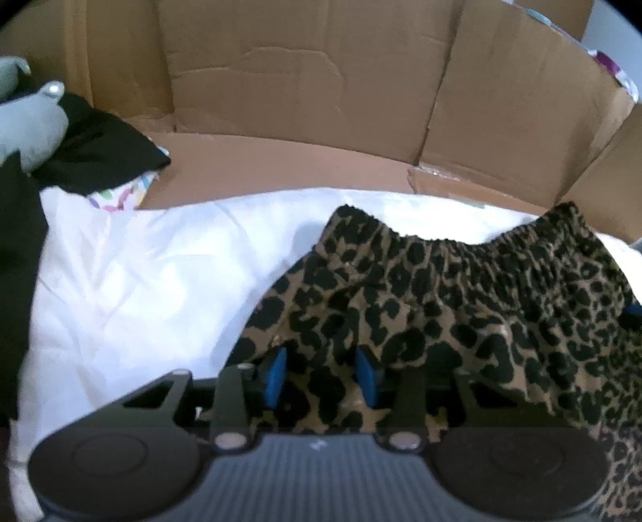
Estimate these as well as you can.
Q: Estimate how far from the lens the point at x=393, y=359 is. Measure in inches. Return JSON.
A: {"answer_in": 5.4}
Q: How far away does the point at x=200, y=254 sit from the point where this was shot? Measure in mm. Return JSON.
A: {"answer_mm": 162}
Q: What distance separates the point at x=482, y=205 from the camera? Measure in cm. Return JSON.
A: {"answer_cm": 22.6}
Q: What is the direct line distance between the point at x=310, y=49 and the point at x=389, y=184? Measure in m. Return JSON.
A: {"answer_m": 0.139}
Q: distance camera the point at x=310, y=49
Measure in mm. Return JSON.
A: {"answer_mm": 193}
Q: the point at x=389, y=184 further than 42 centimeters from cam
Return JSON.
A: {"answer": false}
